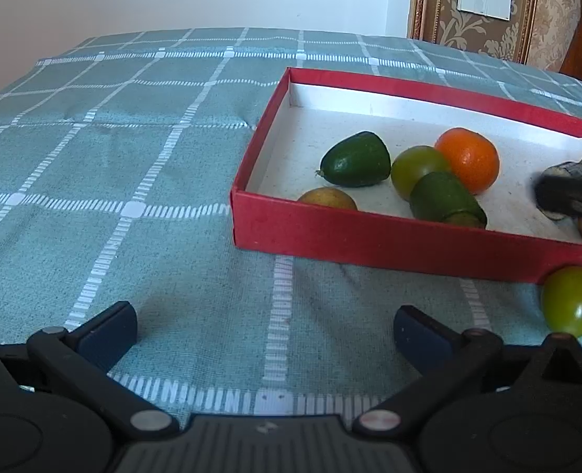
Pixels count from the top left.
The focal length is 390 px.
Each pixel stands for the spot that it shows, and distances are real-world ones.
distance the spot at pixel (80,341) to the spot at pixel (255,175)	5.4 inches
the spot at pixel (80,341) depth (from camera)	3.7 inches
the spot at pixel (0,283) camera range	6.2 inches
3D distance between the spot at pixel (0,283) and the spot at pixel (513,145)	15.1 inches
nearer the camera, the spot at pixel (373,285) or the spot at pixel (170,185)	the spot at pixel (373,285)
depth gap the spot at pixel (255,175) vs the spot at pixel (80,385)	5.6 inches
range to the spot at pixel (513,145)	11.6 inches
